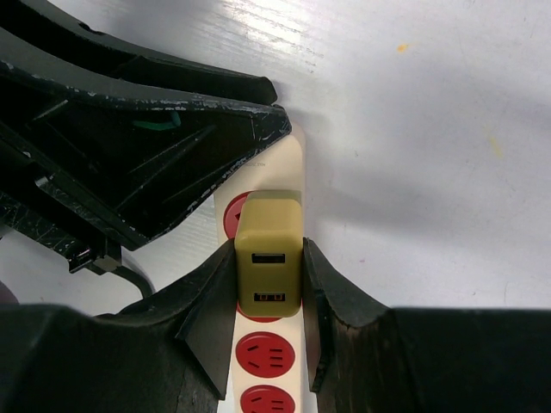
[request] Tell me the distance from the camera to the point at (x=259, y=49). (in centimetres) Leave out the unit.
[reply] 15.4
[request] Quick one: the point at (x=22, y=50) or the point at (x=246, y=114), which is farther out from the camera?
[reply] point at (x=246, y=114)
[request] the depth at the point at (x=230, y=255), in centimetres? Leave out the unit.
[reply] 12.0
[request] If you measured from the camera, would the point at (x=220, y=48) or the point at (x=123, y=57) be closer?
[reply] point at (x=123, y=57)
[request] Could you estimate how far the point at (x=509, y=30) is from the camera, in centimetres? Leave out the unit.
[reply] 14.2
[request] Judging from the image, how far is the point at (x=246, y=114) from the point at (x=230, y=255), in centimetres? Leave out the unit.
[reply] 5.2
